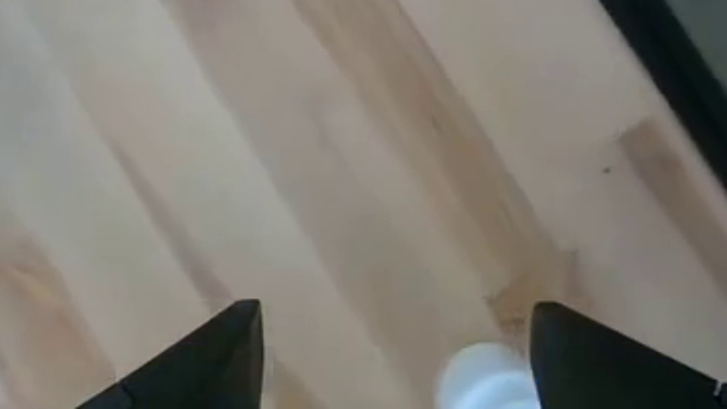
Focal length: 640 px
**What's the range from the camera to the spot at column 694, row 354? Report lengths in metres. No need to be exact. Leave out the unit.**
0.20

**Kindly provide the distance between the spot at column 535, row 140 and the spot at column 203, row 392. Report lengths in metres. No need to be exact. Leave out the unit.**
0.16

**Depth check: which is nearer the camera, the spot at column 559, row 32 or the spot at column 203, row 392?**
spot at column 203, row 392

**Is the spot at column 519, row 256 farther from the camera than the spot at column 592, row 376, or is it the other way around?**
spot at column 519, row 256

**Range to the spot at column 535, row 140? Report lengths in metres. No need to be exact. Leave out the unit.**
0.20

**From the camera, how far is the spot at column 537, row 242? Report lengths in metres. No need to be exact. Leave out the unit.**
0.20

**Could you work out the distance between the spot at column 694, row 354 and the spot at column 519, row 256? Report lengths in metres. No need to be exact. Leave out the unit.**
0.06

